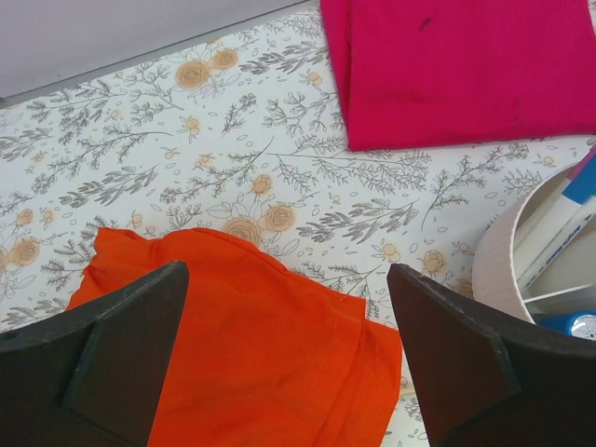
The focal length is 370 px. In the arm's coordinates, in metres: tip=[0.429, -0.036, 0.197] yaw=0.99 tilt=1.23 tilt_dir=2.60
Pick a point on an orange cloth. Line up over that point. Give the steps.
Orange cloth: pixel (280, 363)
Going straight down, the gripper lands at: (308, 314)
Error right in the image ~ -0.019 m
Error up in the image ~ -0.036 m
Image right, in the arm's axes = (cos(yaw), sin(yaw)) = (cos(0.99), sin(0.99)) = (0.549, 0.836)
Image up, in the arm's axes = (-sin(yaw), cos(yaw)) = (-0.836, 0.549)
Move = error right * image right + error up * image up = -0.019 * (0.549, 0.836) + (-0.036) * (-0.836, 0.549) = (0.020, -0.036) m
Target = tip + move = (0.429, -0.036) + (0.020, -0.036) = (0.449, -0.072) m
Distance to move = sqrt(0.020**2 + (-0.036)**2) = 0.041 m
Lined up to begin with (within 0.02 m)? 0.041 >= 0.02, so no
